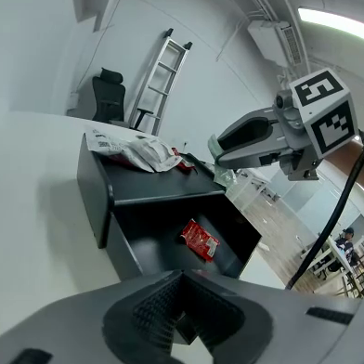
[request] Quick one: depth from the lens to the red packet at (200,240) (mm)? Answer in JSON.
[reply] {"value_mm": 229}
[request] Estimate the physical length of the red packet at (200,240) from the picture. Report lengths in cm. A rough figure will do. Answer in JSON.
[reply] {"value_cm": 7}
